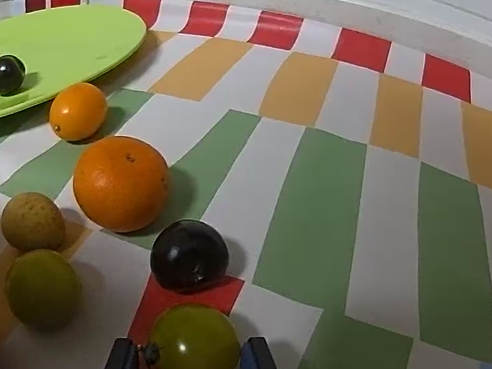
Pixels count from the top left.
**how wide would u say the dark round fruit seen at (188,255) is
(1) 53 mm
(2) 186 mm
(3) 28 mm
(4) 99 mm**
(3) 28 mm

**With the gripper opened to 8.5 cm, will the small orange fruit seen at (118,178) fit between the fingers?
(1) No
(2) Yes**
(2) Yes

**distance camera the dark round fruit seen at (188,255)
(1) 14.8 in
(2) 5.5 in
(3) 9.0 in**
(2) 5.5 in

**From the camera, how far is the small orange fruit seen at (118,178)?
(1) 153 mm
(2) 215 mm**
(1) 153 mm

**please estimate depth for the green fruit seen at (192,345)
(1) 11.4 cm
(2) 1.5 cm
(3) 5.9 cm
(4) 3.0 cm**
(1) 11.4 cm

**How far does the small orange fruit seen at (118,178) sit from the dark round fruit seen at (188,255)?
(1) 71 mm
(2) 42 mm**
(2) 42 mm

